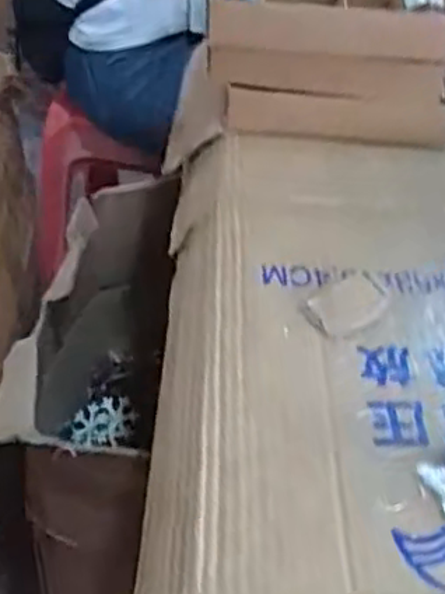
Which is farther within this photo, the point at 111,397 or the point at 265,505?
the point at 111,397

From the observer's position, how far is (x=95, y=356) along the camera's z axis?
1.045m

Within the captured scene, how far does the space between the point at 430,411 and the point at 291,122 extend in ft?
1.061

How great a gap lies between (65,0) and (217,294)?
705 millimetres

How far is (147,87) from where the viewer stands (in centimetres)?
115.6

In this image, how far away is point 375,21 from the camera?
2.107 ft

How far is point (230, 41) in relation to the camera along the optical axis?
2.205 ft

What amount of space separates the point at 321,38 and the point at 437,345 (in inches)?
11.02

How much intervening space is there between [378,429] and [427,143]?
12.60 inches

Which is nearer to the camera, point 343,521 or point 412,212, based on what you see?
point 343,521

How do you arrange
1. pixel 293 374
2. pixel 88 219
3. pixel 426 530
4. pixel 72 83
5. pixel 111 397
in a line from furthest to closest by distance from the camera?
pixel 72 83 > pixel 111 397 > pixel 88 219 > pixel 293 374 > pixel 426 530

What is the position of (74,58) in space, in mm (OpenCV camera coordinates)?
(-212, -344, 1159)

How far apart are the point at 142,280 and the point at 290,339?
0.462 metres

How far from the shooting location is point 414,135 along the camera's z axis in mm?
709

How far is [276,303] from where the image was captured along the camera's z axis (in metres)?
0.583

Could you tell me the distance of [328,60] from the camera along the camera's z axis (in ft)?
2.224

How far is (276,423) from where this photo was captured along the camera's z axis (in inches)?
19.81

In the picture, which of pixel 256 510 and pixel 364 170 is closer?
pixel 256 510

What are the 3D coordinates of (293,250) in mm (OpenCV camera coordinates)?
(55, -37, 626)

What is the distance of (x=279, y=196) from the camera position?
2.195 ft

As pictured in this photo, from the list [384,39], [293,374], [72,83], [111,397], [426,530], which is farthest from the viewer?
[72,83]

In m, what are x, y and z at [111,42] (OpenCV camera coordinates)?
(-0.155, -0.355, 1.123)

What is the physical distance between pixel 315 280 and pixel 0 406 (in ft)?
1.022
